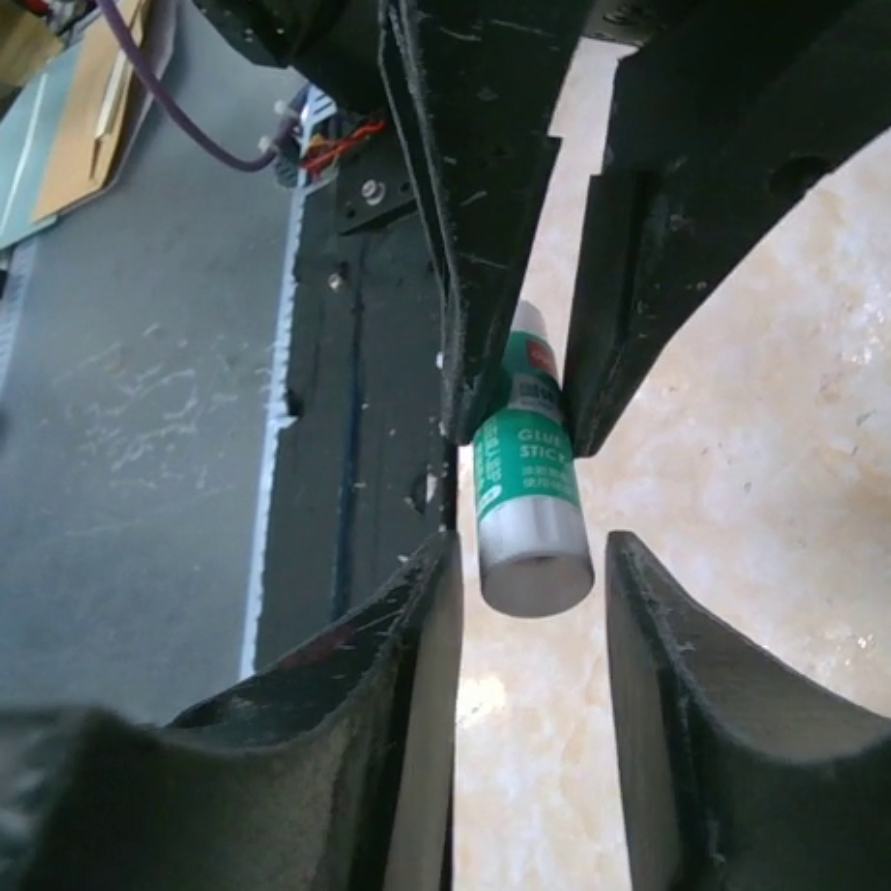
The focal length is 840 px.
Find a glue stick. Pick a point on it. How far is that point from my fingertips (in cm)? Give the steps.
Where the fingertips would meet: at (534, 550), depth ≈ 14.9 cm
Glue stick: at (530, 520), depth ≈ 13.8 cm
Ahead = object depth - fingertip depth = 13.8 - 14.9 = -1.1 cm
Right of the fingertips ≈ 0.0 cm
Down from the fingertips ≈ -0.6 cm
Distance = √(ahead² + right² + down²) = √((-1.1)² + 0.0² + (-0.6)²) = 1.3 cm
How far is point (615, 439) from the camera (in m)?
0.339
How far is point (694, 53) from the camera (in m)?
0.120
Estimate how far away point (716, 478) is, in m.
0.310
